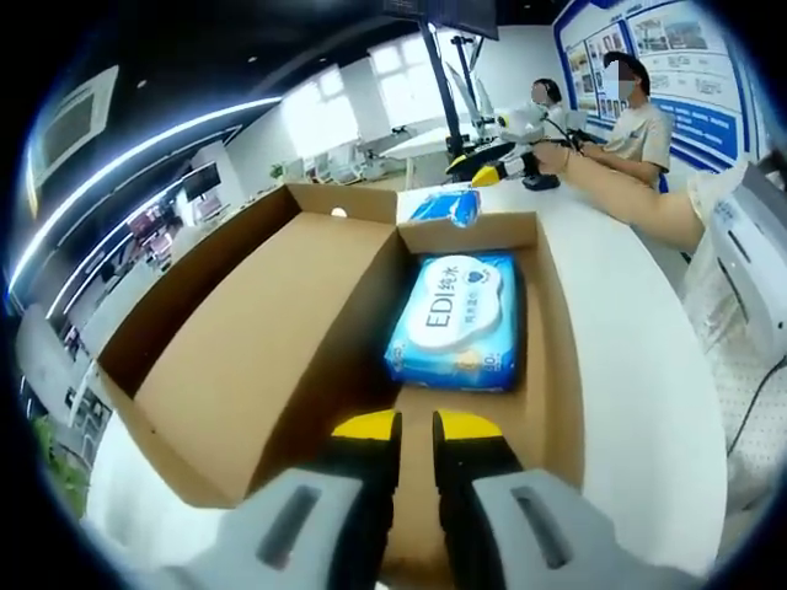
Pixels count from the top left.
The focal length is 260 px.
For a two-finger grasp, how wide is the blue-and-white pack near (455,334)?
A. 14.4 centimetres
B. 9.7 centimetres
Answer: B.
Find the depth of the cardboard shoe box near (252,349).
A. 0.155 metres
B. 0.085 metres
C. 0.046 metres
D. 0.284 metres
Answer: A.
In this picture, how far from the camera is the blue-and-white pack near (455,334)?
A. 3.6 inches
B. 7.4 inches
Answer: B.
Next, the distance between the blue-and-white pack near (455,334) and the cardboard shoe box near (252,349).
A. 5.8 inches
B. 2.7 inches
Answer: A.
